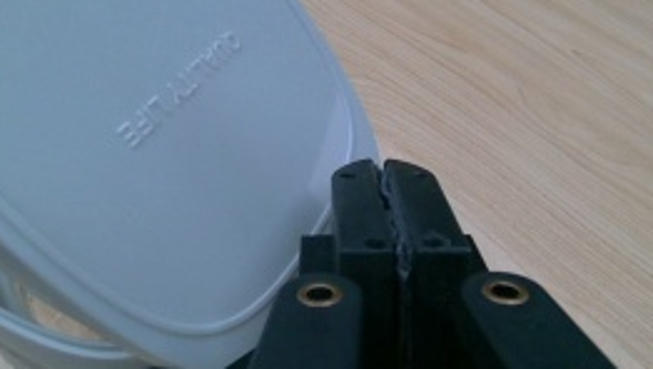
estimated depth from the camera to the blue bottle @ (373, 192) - not in view
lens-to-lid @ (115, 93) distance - 3.7 in
